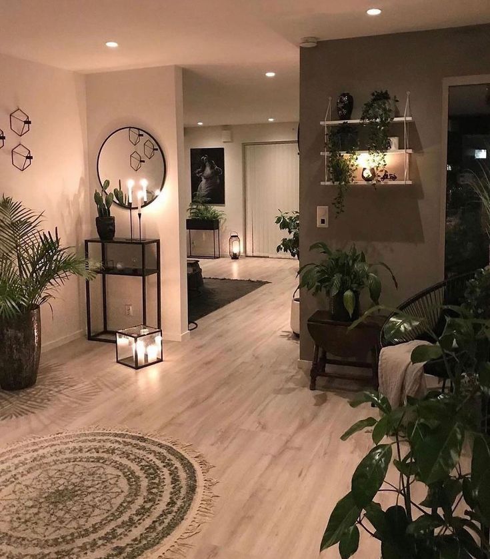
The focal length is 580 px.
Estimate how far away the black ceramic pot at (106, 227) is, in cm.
496.5
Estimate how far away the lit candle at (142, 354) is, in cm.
438.7
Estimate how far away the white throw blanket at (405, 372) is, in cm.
315.2
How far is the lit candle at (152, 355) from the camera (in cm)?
448.8
